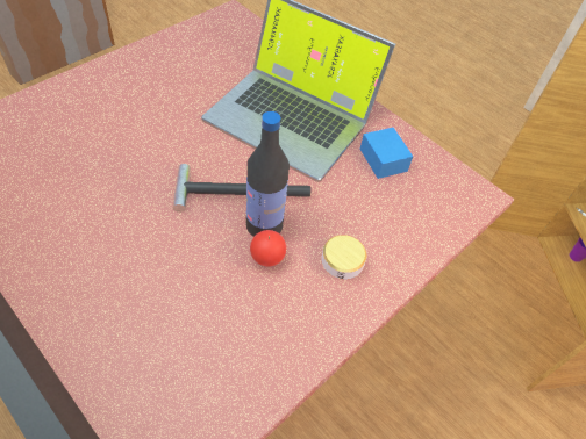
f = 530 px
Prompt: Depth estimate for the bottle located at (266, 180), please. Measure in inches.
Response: 36.4in

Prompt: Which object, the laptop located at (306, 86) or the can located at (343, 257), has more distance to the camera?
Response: the laptop

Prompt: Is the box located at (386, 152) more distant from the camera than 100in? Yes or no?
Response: no

